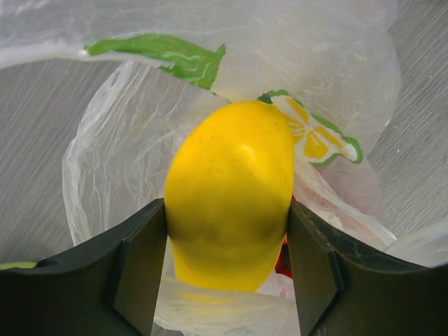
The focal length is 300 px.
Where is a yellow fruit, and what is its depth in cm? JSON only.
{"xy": [229, 175], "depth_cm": 12.0}
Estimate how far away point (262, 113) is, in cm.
12.7
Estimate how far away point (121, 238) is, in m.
0.092
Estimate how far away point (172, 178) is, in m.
0.130
